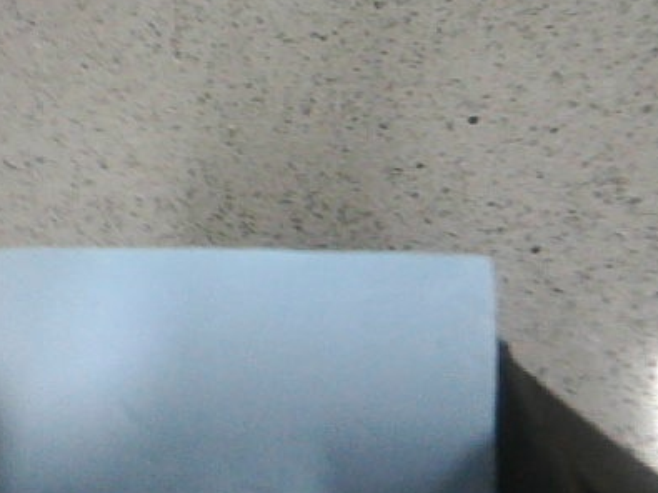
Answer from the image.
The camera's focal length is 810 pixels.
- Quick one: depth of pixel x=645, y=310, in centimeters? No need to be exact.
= 25
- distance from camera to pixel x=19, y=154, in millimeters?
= 311
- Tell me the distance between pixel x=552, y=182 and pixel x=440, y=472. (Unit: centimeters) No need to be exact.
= 18
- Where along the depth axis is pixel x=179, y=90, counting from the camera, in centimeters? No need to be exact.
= 30
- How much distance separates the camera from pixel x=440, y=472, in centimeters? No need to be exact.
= 9
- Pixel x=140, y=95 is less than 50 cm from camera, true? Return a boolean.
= True
